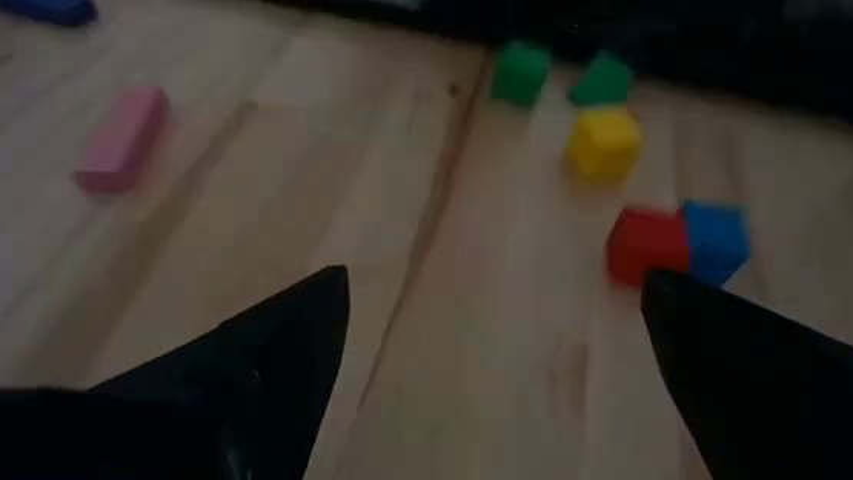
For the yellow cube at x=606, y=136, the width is four centimetres.
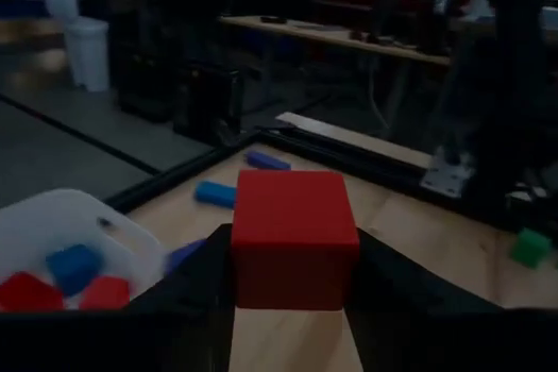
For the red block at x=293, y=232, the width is three centimetres.
